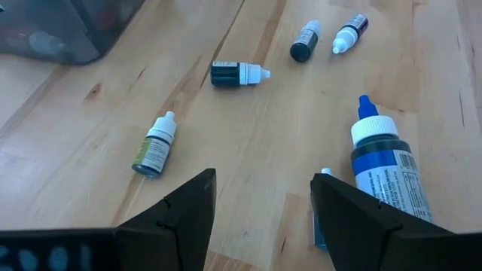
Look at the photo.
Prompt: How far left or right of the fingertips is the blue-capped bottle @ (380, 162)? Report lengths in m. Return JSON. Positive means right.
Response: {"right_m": 0.068}

